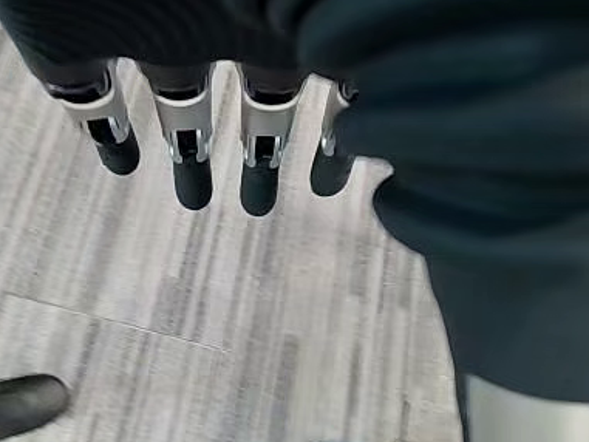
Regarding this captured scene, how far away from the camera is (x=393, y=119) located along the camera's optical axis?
0.06 metres

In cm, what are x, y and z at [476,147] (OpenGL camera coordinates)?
(2.0, 0.8, -5.6)

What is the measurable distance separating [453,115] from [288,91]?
80mm

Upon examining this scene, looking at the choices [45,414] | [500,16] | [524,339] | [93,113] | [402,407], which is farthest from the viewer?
[402,407]

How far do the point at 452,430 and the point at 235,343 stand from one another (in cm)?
41.4

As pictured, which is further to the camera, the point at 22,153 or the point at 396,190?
the point at 22,153

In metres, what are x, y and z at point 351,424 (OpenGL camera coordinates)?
(0.087, -0.309, -0.713)

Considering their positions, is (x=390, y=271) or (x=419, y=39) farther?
(x=390, y=271)

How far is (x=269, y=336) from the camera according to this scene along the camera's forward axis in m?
0.70

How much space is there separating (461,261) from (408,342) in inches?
31.44

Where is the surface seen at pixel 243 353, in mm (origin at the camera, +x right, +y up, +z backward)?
(-73, -189, -667)

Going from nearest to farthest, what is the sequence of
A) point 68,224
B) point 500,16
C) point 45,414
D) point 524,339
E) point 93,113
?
point 500,16 → point 524,339 → point 93,113 → point 45,414 → point 68,224

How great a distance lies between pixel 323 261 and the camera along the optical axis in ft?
2.59

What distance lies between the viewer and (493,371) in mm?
74

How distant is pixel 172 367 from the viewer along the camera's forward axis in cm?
60.7

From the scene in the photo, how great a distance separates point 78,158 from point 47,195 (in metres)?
0.07

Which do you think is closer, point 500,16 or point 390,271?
point 500,16

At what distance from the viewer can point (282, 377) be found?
684mm

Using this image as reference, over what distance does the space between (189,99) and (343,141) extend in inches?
3.03

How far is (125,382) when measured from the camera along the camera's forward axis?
574 mm

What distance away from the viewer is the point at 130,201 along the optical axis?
0.66 meters

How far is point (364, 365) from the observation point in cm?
76.0

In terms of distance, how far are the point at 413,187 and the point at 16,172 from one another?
2.156ft
